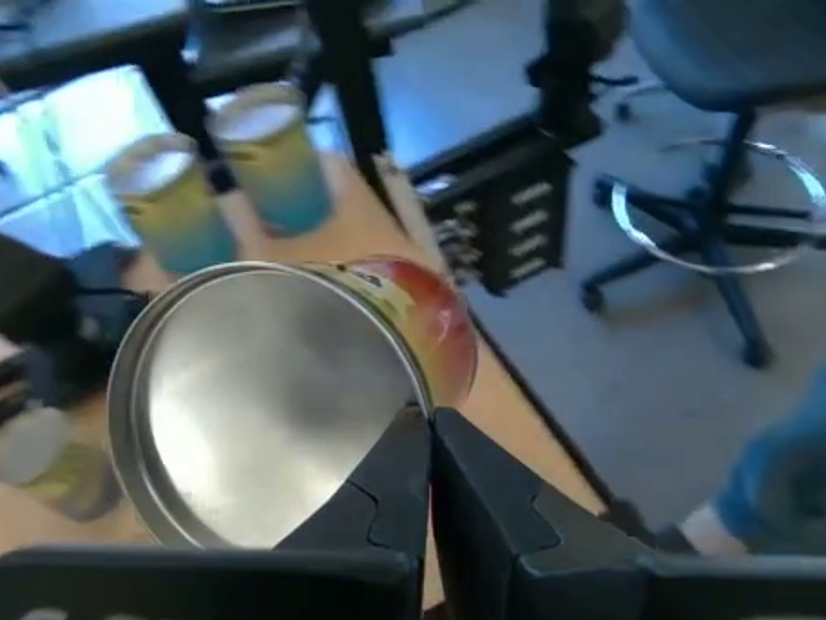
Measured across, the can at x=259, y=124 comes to 6 centimeters.
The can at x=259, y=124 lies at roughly 42 centimeters from the camera.
